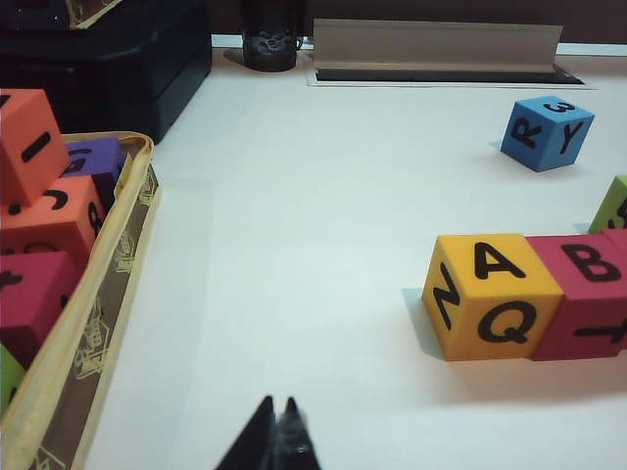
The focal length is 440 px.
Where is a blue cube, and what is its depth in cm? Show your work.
Position in the image: (547, 127)
Opposite edges: (529, 168), (560, 98)
Apparent size = sqrt((560 - 529)**2 + (168 - 98)**2) = 77 px
True size ~ 7.6 cm
Distance from the camera = focal length * true size / apparent size = 440 * 7.6 / 77 = 43.4 cm
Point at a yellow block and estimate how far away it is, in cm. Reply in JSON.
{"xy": [491, 294], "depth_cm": 22.0}
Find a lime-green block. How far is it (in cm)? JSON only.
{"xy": [610, 215], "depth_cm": 32.4}
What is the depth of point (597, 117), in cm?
53.1
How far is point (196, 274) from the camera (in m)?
0.295
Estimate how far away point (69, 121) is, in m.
0.388
